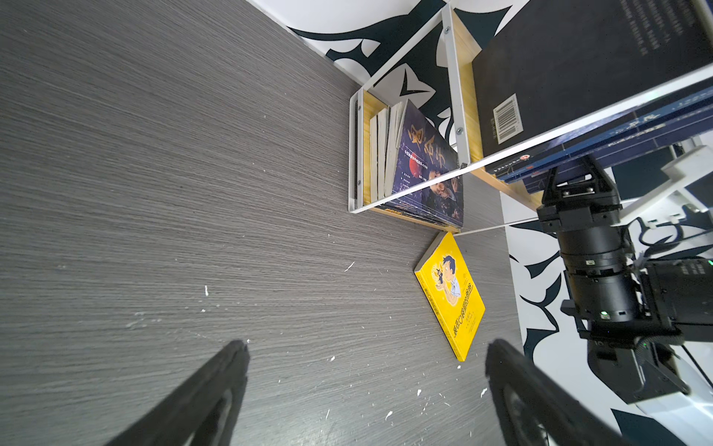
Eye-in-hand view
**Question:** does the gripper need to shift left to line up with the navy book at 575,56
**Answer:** no

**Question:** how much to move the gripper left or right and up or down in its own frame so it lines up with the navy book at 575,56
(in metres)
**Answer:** 0.181 metres to the right, 0.104 metres up

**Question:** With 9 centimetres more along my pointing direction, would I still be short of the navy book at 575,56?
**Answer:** yes

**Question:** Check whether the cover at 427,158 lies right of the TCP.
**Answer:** yes

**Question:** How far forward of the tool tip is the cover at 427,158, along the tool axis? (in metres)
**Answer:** ~0.362 metres

